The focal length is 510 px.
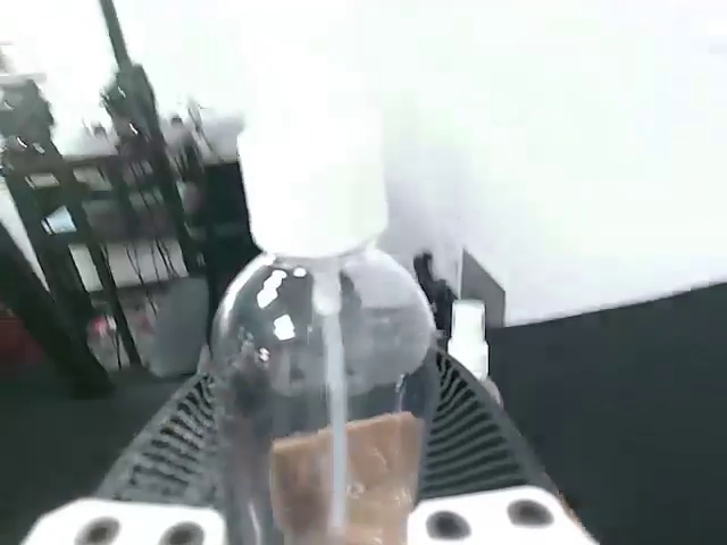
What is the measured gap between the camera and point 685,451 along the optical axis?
1.139 ft

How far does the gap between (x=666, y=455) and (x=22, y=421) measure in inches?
19.10

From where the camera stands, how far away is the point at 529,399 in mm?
401

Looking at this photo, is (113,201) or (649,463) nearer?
(649,463)

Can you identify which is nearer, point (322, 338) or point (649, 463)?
point (322, 338)

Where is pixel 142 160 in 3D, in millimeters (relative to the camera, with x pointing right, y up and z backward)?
(-568, 276, -1264)

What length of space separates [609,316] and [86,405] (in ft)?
1.523

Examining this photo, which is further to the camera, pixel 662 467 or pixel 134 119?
pixel 134 119

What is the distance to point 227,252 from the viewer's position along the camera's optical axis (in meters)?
1.636

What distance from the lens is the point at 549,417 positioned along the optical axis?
0.384 metres

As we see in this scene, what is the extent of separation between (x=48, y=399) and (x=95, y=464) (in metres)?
0.104

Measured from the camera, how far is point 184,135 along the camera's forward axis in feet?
4.664

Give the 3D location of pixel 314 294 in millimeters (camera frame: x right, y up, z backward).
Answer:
(-11, -4, -97)

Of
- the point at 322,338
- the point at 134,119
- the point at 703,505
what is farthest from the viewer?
the point at 134,119

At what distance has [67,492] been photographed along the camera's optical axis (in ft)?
1.157

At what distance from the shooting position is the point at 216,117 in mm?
1592

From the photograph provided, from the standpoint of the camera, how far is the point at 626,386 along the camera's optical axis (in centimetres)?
40.4

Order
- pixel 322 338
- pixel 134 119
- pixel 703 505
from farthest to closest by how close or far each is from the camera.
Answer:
pixel 134 119 > pixel 703 505 > pixel 322 338

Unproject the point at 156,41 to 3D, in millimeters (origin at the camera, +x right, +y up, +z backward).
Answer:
(-636, 677, -1503)

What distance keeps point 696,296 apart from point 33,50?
180.4 centimetres

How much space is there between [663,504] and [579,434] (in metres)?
0.068

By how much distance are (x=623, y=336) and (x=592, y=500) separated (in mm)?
175

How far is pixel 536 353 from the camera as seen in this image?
0.443 m
